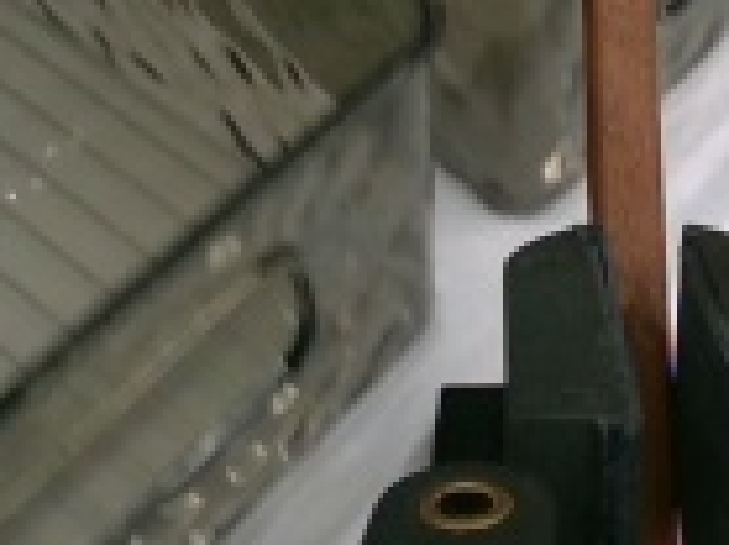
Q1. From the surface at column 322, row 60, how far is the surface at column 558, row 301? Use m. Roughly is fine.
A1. around 0.11 m

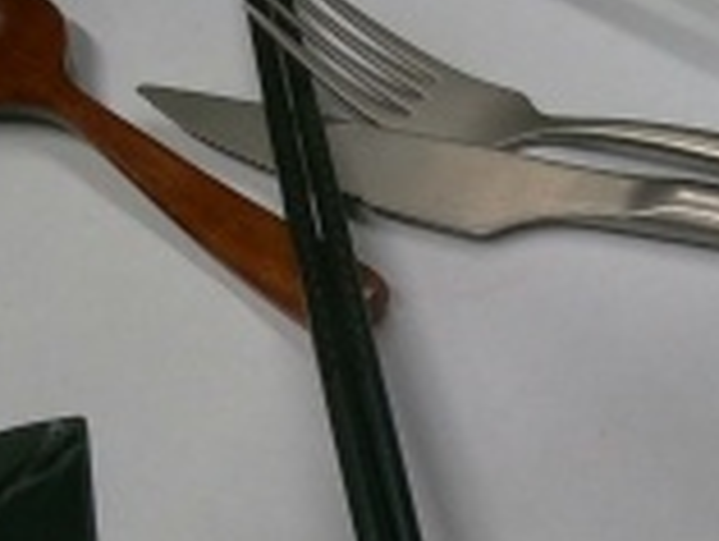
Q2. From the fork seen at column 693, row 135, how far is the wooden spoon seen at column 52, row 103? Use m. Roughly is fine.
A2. around 0.14 m

